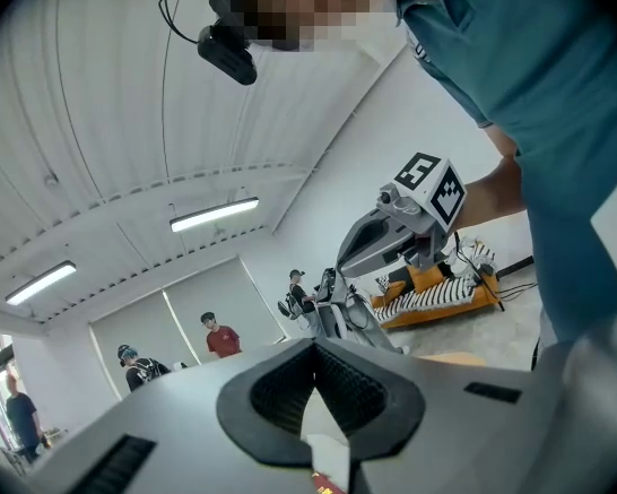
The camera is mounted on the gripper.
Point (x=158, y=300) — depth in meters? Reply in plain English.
I'd say 2.59 meters.
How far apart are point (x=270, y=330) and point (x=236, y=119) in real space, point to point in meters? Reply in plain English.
Roughly 3.68 meters.
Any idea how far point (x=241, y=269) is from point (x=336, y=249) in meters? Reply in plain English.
Straight line: 2.16 meters.
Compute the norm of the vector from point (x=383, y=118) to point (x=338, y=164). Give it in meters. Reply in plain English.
The distance is about 0.93 meters.
